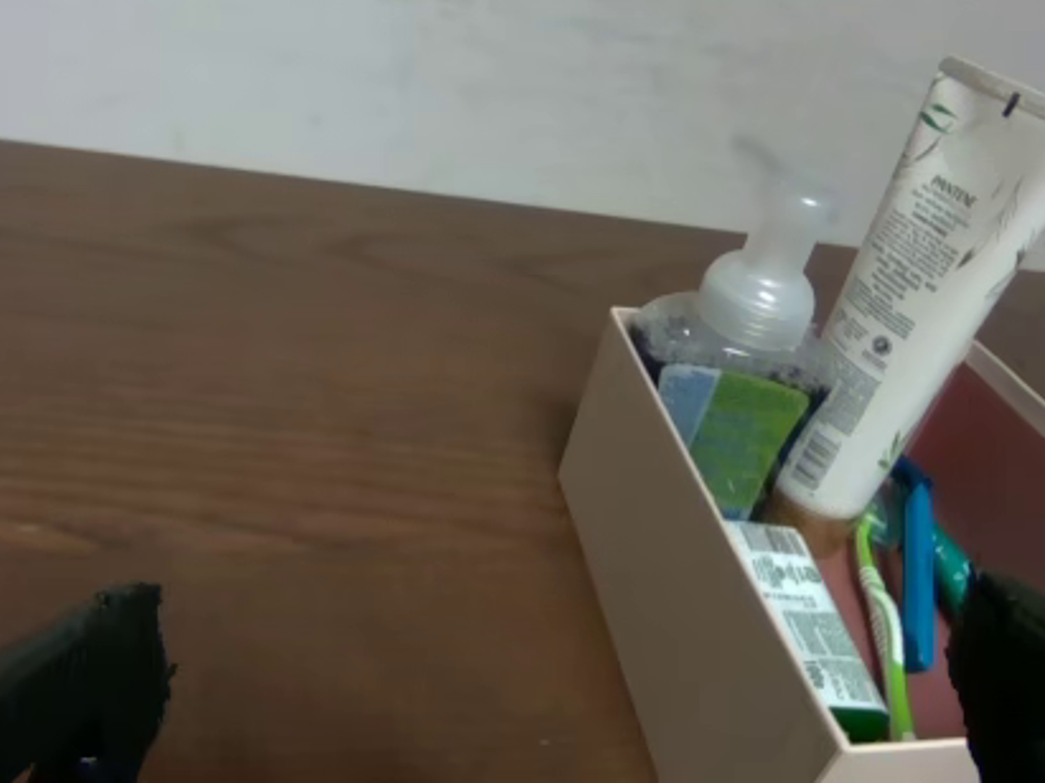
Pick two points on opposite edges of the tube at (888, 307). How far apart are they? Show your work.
Physical size ~ 17.4 cm
Edge pixels: (780, 473), (1031, 91)
Apparent size = sqrt((1031 - 780)**2 + (473 - 91)**2) = 457 px
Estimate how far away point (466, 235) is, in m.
0.57
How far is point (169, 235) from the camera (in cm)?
48.4
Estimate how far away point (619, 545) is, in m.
0.31
